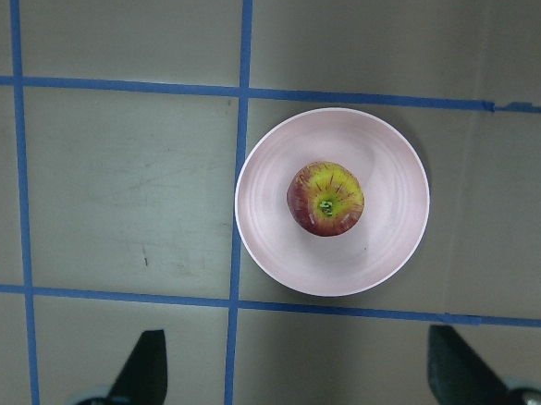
sideways alignment to the apple at (325, 200): Right 47mm.
the plate at (388, 247) distance (gripper tips): 326mm.
fingers to the apple at (325, 200) forward along the gripper's axis: 236mm.
